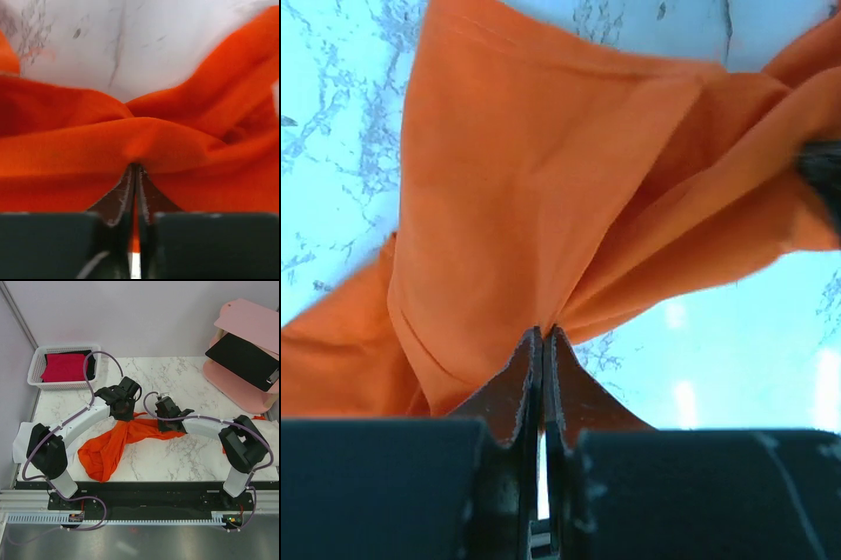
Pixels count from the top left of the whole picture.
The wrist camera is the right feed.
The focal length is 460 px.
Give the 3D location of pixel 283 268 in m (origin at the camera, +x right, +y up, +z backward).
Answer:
(-0.156, 0.006, -0.254)

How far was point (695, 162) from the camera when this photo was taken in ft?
0.765

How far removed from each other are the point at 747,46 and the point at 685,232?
0.314ft

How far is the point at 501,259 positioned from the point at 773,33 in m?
0.173

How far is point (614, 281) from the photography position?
23.1 cm

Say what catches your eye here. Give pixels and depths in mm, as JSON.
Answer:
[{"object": "orange cloth", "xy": [507, 221], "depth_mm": 234}]

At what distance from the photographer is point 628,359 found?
0.964ft

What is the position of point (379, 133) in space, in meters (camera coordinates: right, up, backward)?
(-0.092, 0.074, -0.231)

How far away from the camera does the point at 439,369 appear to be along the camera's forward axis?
0.240m

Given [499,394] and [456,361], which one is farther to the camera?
[456,361]

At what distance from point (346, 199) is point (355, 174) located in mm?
15

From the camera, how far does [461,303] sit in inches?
9.02

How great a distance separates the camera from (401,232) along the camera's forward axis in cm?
23.4

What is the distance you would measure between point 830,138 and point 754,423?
0.642 ft

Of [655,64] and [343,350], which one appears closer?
[655,64]

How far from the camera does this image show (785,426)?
32.5cm

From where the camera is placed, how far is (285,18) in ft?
0.683
